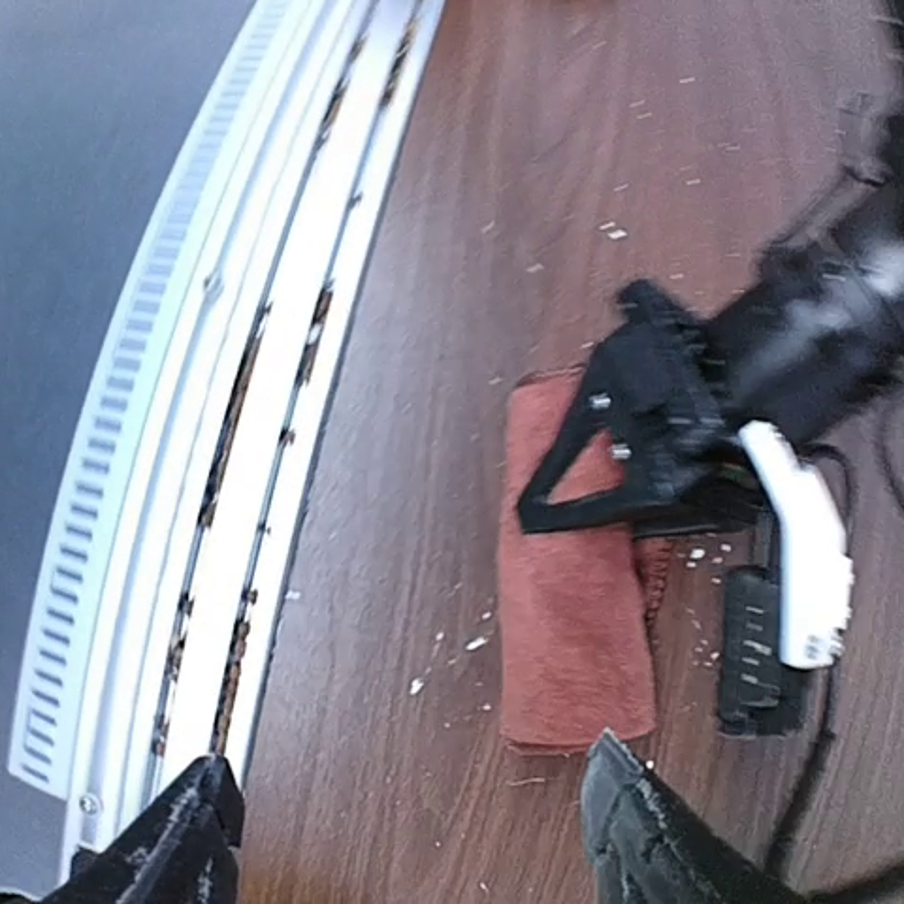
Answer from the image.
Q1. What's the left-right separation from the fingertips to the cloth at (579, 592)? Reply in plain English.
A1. Estimate: 6.6 centimetres right.

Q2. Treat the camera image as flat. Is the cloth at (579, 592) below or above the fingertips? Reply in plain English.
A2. The cloth at (579, 592) appears above the fingertips in the camera image.

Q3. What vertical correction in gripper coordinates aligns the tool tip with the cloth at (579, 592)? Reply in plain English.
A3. It's 5.9 centimetres down.

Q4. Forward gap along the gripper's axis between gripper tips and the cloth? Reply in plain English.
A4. The cloth: 13.3 centimetres.

